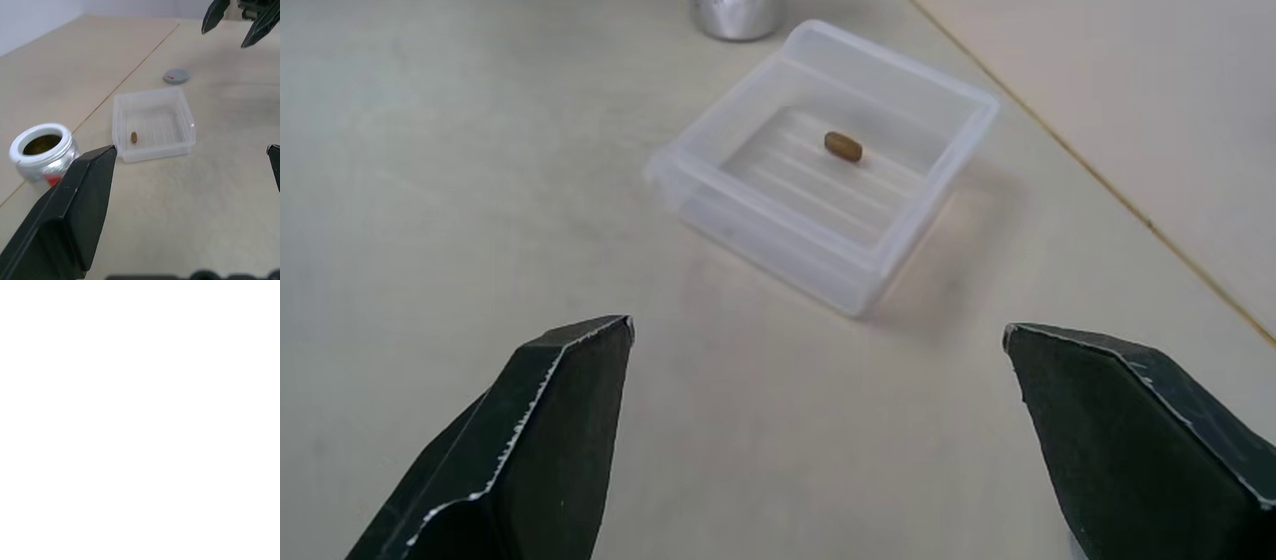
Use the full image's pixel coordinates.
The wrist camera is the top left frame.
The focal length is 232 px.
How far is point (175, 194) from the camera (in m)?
0.260
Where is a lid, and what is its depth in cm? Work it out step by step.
Location: (176, 77)
Opposite edges: (163, 77), (188, 75)
Apparent size = sqrt((188 - 163)^2 + (77 - 75)^2) = 25 px
True size: about 5.1 cm
Distance = focal length * true size / apparent size = 232 * 5.1 / 25 = 47.3 cm
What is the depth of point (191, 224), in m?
0.232
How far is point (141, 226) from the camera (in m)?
0.234
